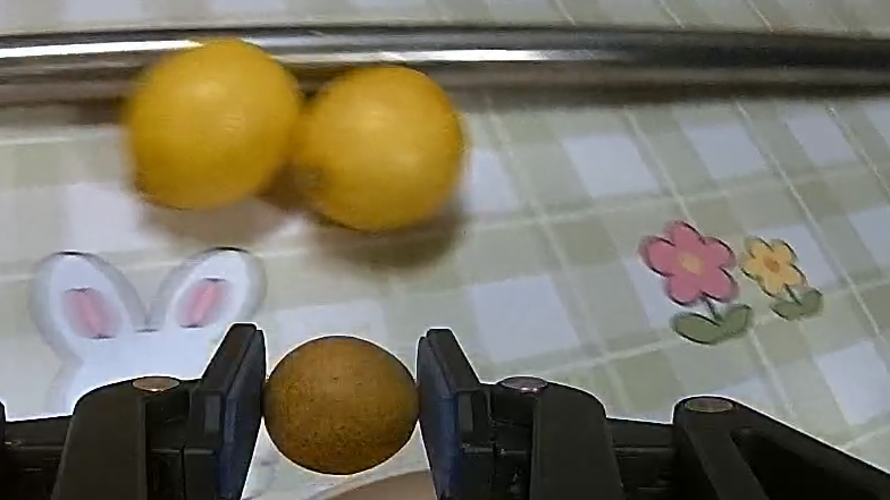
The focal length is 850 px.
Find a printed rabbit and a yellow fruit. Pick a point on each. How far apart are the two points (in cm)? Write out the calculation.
Printed rabbit: at (90, 312), depth ≈ 26.6 cm
Yellow fruit: at (210, 118), depth ≈ 27.1 cm
Offset in the image plane ≈ 7.4 cm
Depth offset = 27.1 − 26.6 = 0.5 cm
Distance = √(offset in the image plane² + depth offset²) = √(7.4² + 0.5²) = 7.4 cm
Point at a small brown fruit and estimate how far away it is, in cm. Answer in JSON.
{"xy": [336, 399], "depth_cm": 14.0}
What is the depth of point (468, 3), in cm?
40.7
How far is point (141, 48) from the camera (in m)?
0.314
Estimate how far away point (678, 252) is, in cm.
31.5
